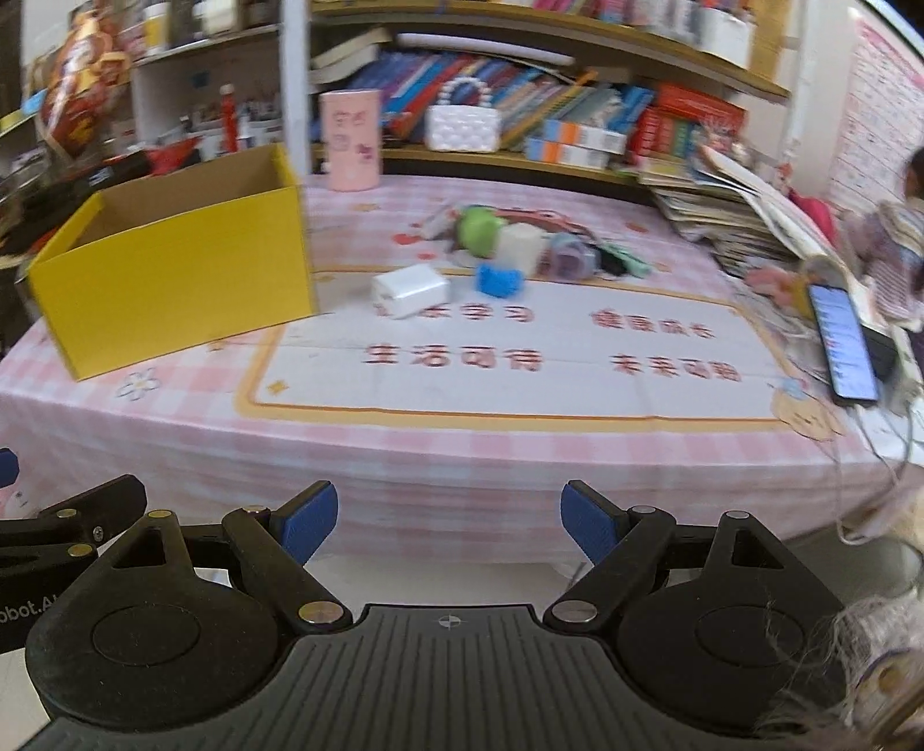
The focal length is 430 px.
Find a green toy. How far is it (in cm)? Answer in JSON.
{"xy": [480, 229], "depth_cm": 42.9}
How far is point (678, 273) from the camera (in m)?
0.482
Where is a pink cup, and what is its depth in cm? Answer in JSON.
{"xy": [351, 139], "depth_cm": 55.3}
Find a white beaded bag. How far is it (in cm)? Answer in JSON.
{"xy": [462, 125], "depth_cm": 64.7}
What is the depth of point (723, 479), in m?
0.267
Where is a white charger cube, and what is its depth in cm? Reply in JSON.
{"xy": [409, 290], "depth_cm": 34.8}
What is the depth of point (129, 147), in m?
0.646
